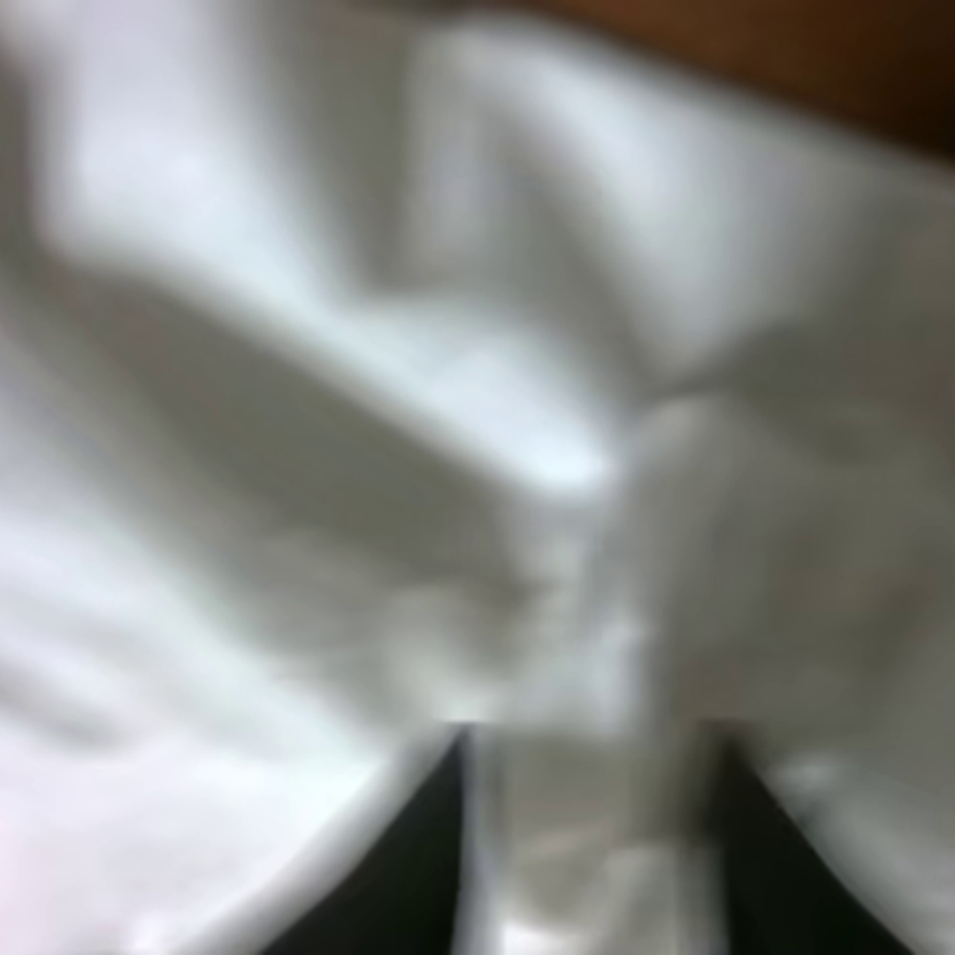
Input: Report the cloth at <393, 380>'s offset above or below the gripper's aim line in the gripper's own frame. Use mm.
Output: 31 mm up.
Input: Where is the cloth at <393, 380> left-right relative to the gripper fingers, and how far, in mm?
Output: 30 mm to the left.
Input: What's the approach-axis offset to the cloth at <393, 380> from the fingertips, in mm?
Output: Approx. 49 mm.
